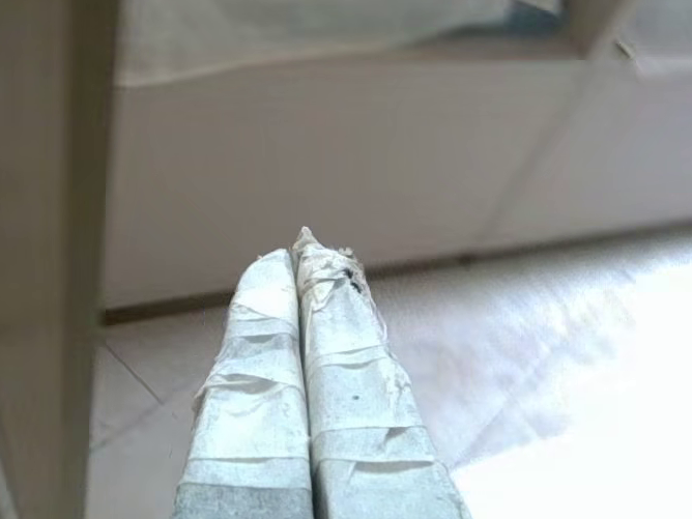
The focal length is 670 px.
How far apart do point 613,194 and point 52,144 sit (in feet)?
3.951

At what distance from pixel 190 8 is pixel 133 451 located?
525mm

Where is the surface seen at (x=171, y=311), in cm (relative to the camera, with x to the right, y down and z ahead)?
(-26.0, 7.7, 96.4)

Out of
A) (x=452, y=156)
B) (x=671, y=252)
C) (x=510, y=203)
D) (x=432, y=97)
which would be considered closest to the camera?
(x=432, y=97)

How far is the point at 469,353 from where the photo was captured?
1.093 meters

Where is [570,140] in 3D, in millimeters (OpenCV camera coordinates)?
(337, -179, 1089)

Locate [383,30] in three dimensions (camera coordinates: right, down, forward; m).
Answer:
(0.042, -0.272, 0.825)

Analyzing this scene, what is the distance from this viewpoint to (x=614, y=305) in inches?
49.73

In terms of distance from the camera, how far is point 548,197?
1.185 meters

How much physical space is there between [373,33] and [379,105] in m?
0.084

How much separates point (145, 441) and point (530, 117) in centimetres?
69.6

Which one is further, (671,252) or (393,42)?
(671,252)

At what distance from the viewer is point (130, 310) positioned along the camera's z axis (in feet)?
3.009

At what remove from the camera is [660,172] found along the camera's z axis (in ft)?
4.209

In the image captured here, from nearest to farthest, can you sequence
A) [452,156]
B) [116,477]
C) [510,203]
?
1. [116,477]
2. [452,156]
3. [510,203]

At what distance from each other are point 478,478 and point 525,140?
0.494 meters

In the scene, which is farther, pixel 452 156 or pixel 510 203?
pixel 510 203

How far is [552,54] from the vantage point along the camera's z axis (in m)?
0.938

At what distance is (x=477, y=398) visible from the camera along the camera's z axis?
103.7 centimetres

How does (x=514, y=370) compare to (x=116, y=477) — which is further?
(x=514, y=370)

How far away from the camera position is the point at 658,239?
1444 millimetres

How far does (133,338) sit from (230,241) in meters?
0.199

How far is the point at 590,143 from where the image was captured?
111.7 centimetres
